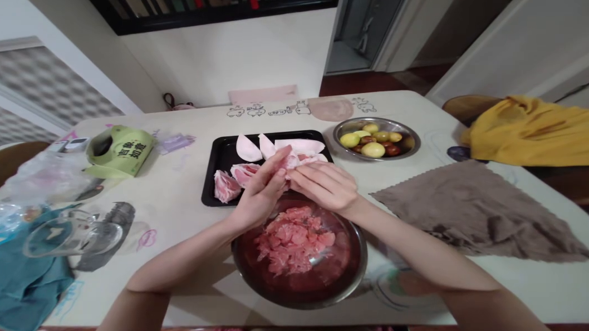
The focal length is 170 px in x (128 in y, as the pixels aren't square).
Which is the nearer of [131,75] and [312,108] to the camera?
[312,108]

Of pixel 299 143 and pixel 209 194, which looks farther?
pixel 299 143

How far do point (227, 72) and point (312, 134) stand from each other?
848mm

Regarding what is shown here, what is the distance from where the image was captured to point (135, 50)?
0.713 meters

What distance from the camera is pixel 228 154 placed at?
0.479 m

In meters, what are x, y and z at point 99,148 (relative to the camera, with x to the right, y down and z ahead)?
(-0.571, -0.068, 0.416)

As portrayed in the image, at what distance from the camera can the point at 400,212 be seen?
41.9 cm

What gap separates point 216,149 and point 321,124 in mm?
359

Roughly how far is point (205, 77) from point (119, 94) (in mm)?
480

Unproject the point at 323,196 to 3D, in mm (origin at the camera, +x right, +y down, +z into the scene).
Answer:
(33, 50, 227)

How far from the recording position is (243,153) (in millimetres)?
490

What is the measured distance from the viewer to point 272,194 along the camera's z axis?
0.809ft

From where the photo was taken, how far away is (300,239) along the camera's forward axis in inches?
12.92

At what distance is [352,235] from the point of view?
1.073ft

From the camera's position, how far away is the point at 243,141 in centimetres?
50.4

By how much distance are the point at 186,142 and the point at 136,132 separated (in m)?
0.153

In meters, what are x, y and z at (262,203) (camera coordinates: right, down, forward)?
(-0.044, 0.067, 0.228)

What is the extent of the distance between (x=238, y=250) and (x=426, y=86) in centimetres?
288.5

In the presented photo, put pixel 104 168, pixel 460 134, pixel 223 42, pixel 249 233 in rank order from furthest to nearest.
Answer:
pixel 223 42 > pixel 460 134 > pixel 104 168 > pixel 249 233

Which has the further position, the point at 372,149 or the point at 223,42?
the point at 223,42

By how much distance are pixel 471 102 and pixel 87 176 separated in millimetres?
1230

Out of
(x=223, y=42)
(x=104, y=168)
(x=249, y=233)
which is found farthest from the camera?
(x=223, y=42)

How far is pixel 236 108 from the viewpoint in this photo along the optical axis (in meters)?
0.668
